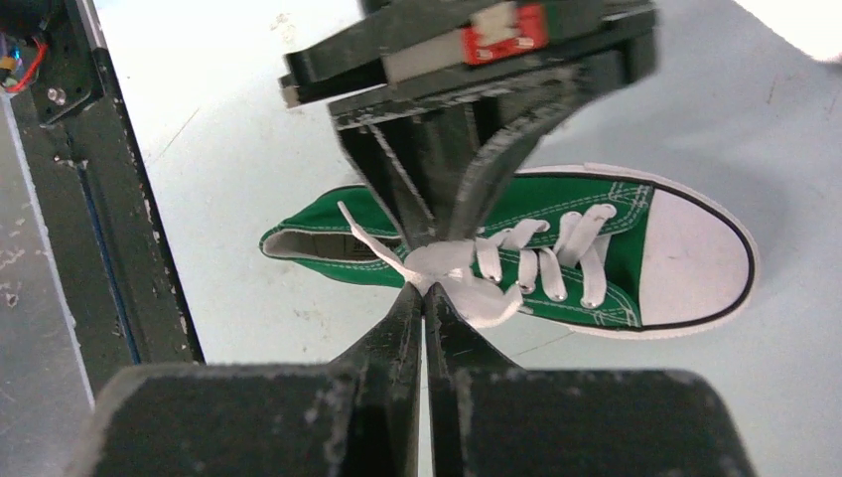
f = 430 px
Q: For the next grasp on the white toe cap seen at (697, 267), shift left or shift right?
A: I'm going with right.
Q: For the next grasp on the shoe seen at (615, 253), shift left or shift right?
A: I'm going with right.
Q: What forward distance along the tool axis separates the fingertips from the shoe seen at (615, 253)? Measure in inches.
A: Estimated 2.0 in.
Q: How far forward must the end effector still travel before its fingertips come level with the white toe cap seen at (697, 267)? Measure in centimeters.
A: 3.9 cm ahead.
